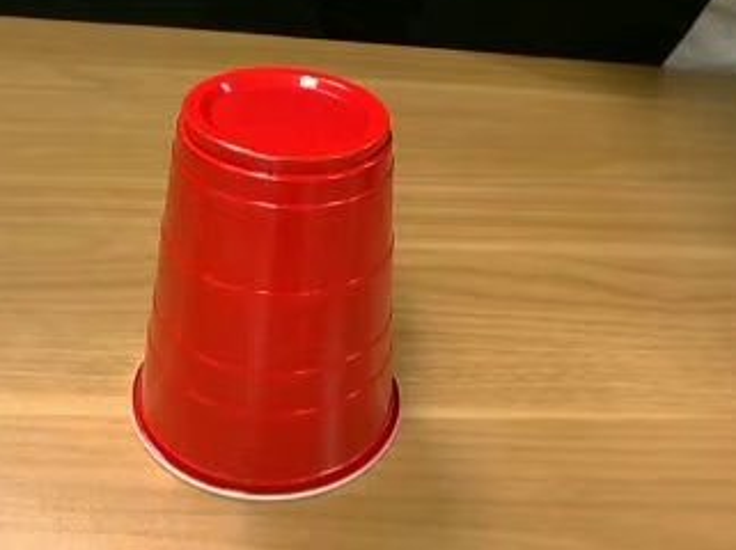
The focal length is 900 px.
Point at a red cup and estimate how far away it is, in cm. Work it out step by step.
Position in the image: (264, 383)
Edges: (265, 69), (265, 498)
Size in pixels = 498 - 69 = 429 px
True size ≈ 13.4 cm
Distance from the camera = focal length * true size / size in pixels = 900 * 13.4 / 429 = 28.1 cm
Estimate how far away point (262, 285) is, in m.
0.25
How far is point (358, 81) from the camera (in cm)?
56.3
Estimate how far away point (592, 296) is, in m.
0.40
